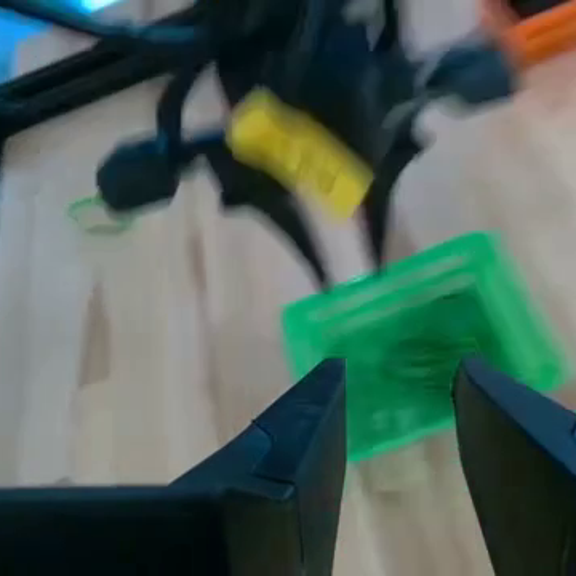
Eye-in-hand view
Is the part of the green basket at [437, 311] lost if only the right half of the frame is kept?
no
To push the green basket at [437, 311] off the farther of the photo's left and right edges, which side of it do I poke, right or left?
right
